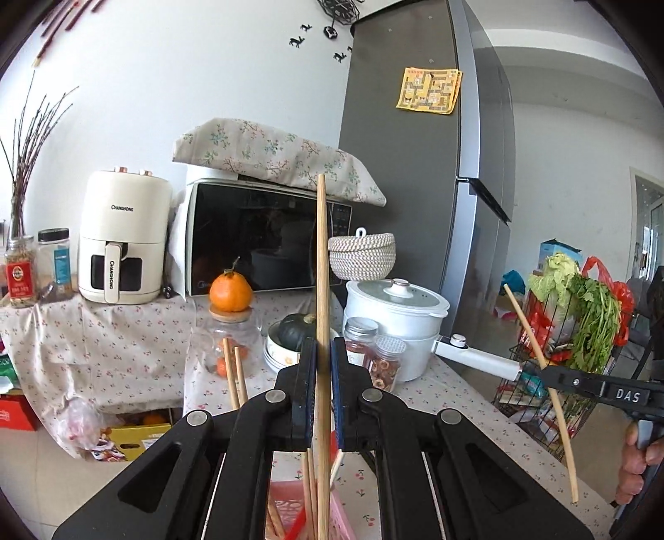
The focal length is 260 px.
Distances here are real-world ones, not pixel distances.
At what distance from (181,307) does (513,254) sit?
131.20 inches

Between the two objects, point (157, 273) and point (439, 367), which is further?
point (439, 367)

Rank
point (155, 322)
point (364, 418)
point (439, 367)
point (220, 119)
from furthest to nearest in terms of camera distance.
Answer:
point (439, 367) > point (155, 322) > point (220, 119) > point (364, 418)

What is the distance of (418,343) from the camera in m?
0.473

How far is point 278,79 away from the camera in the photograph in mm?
765

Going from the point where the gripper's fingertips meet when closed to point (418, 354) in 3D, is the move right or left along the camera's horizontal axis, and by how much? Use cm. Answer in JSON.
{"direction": "right", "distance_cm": 19.4}

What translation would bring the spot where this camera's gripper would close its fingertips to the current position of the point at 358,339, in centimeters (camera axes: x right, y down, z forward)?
(5.9, 6.6, 29.5)

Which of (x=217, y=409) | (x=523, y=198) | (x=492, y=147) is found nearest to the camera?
(x=217, y=409)

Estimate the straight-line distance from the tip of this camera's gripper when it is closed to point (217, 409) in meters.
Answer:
0.335

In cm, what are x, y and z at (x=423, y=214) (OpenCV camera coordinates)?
(31.9, -21.2, 75.5)

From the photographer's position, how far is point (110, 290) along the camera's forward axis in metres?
0.368

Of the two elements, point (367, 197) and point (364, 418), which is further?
point (367, 197)

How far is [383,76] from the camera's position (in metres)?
0.797

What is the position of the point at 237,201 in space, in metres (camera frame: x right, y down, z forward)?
(-0.189, -0.171, 0.513)

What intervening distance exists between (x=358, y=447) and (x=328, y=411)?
0.191ft

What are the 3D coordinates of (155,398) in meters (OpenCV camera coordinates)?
(-0.407, 0.285, 0.465)

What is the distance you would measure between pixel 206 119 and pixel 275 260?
1.817ft

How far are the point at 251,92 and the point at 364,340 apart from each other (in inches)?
35.83

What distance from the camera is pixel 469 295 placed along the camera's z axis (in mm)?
755

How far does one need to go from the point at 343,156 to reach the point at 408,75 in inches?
20.35

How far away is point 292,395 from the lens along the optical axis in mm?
77

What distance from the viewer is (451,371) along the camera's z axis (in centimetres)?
57.0

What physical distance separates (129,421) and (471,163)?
1.181 metres

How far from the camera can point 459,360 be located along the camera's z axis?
0.467m

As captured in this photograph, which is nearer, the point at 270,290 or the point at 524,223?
the point at 270,290

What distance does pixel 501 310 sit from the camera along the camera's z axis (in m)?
2.291

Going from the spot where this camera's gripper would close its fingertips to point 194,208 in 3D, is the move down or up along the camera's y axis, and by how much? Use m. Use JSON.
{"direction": "up", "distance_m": 0.180}
